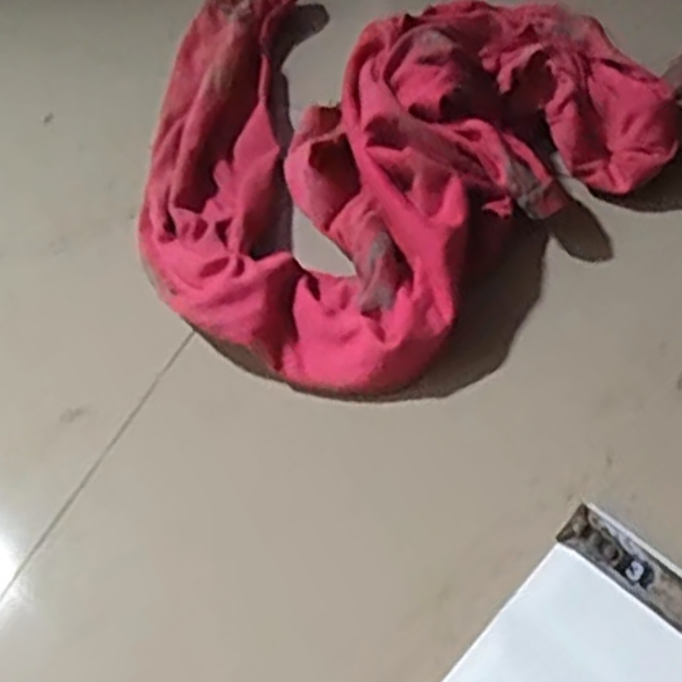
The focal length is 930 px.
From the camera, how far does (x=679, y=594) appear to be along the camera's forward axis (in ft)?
1.197

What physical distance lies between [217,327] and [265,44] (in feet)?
0.782

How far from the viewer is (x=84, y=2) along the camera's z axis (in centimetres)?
101.6

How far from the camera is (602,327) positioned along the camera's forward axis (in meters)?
0.453

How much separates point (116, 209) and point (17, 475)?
171 mm

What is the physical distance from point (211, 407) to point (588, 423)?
177 mm

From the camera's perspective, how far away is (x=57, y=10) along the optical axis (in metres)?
0.998

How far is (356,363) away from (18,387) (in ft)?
0.572

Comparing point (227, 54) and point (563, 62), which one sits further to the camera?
point (227, 54)

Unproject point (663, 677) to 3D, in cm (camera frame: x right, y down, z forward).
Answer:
(11.9, 12.3, 35.1)

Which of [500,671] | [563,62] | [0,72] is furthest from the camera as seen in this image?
[0,72]

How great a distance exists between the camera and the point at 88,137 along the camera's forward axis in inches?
43.36

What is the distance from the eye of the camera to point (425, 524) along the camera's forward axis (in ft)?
1.353

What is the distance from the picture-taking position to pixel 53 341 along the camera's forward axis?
499 millimetres

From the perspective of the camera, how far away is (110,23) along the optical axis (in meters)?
1.042

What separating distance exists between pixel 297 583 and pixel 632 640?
136 millimetres

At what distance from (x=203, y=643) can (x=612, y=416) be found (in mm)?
200

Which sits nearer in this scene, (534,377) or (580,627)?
(580,627)

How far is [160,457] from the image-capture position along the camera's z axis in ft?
1.452

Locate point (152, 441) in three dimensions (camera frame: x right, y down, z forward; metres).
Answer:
(-0.087, 0.046, 0.449)

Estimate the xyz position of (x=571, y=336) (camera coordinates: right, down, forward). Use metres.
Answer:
(0.113, -0.002, 0.452)

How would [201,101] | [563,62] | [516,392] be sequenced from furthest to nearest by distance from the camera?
[201,101] → [563,62] → [516,392]
